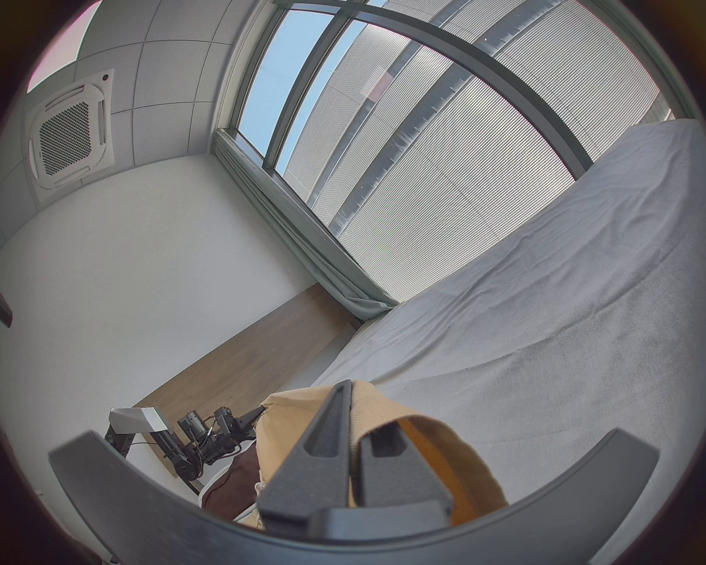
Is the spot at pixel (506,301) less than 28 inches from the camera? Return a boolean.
True
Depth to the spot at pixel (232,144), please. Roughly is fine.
55 inches
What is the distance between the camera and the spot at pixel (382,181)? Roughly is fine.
40 inches
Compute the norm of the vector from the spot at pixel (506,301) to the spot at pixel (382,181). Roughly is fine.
37 inches
